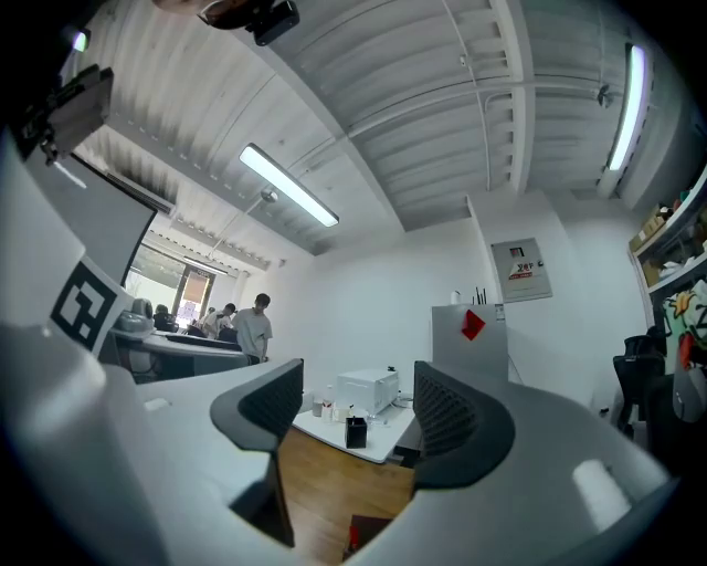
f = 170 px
Depth check: is point (271, 344) in front of point (347, 160) from the camera's point of view?
1. Yes
2. No
2
distance from point (308, 297) to point (276, 270)?
1. 4.42m
2. 1.54m
3. 3.11m
4. 2.19m
2
Tell me the distance from the viewpoint to point (249, 255).
1. 3.62m
2. 7.63m
1
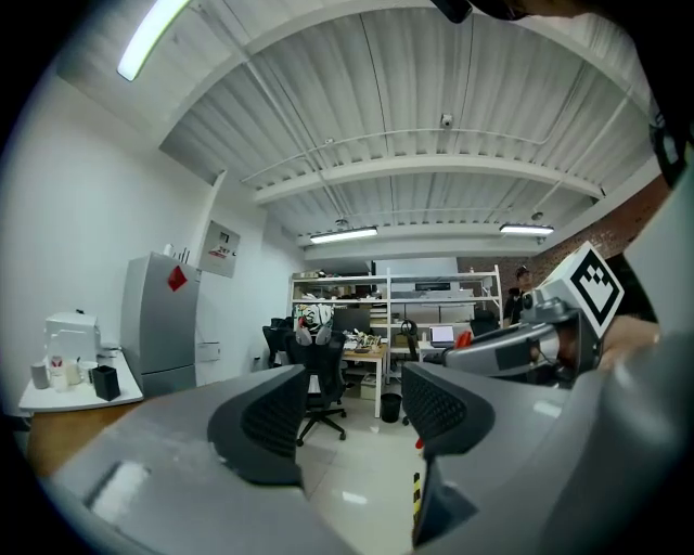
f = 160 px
Depth check: is point (232, 283) in front of point (491, 239) from the camera's point of view?
1. No
2. Yes
2
distance from point (232, 283) to point (259, 224)?
1. 0.97m
2. 0.67m
1
Tell me the distance from the viewpoint to point (341, 359).
1. 0.33m
2. 0.66m
3. 1.35m
3
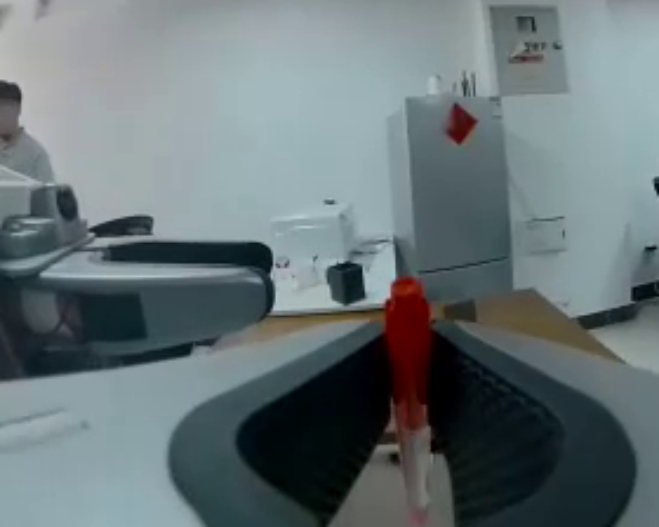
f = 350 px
Depth check: is point (533, 295) in front of point (323, 165) from the camera's point of view?
1. No
2. Yes
2
distance from point (323, 165) to point (370, 43)?
1. 0.84m
2. 0.59m
3. 0.42m
4. 1.20m
1
Tell me the distance from the viewpoint to point (278, 177).
1. 7.66m
2. 4.17m
3. 2.27m
4. 1.23m
3
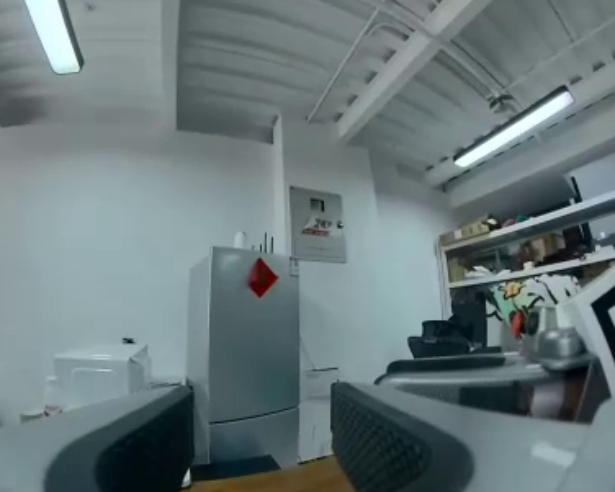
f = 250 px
Depth check: is point (447, 224) in front of point (49, 129) from the camera's point of view?
1. No
2. Yes
1
distance from point (309, 178) to point (53, 241)?
1. 0.45m
2. 4.14m
3. 0.94m
4. 1.97m
4
Tell me the distance from the viewpoint to point (105, 133).
1. 0.73m
2. 1.50m
3. 3.07m
2
